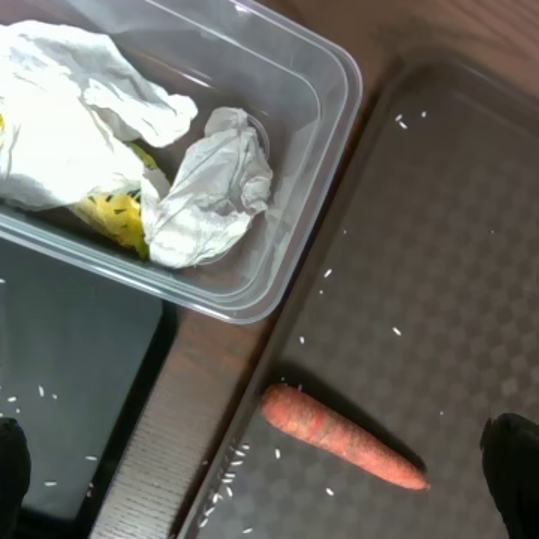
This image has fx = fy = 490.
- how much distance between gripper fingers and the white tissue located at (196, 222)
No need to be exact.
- roughly 0.18 meters
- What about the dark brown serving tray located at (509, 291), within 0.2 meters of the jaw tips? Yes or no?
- no
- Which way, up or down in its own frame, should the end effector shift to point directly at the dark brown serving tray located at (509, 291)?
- down
